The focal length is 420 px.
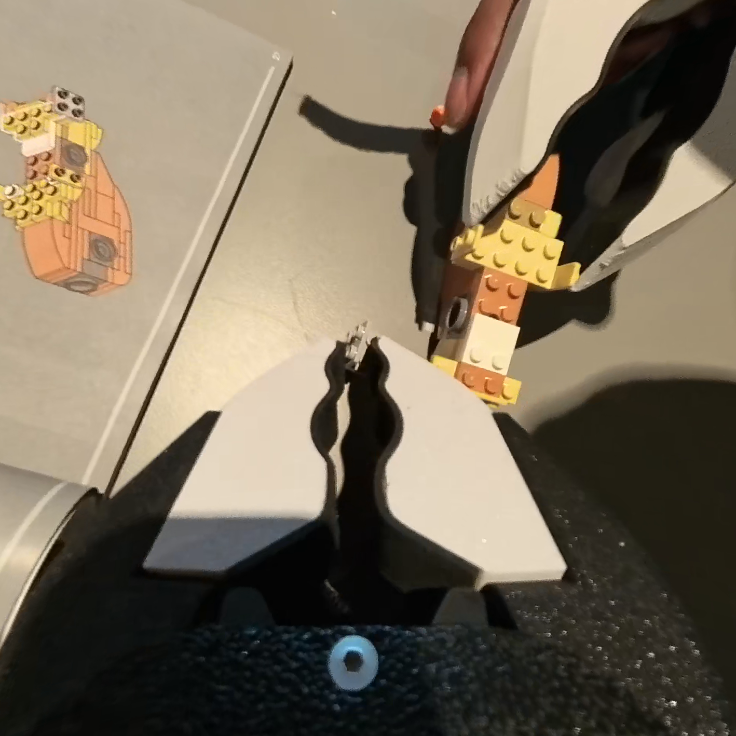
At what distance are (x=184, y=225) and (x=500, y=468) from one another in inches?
5.11

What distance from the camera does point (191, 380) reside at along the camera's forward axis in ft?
0.448

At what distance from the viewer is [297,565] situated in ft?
0.225

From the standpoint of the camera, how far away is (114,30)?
15.7cm

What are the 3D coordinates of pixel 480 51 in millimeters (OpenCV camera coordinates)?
(31, -88, 119)

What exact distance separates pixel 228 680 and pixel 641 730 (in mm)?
45

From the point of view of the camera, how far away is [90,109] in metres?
0.146

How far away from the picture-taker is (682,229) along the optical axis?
0.736 ft

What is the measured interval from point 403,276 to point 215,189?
77 millimetres

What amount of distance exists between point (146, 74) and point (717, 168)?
191mm

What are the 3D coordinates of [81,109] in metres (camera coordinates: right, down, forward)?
(-0.100, -0.090, 0.145)

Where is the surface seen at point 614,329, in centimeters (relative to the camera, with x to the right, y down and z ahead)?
(11.2, -1.7, 19.4)

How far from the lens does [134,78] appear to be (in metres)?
0.154

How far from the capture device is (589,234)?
5.36 inches

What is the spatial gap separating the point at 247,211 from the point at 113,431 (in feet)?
0.296

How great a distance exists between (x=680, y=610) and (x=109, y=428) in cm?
13.7

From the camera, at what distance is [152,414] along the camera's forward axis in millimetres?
131

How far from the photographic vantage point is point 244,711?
0.144 feet
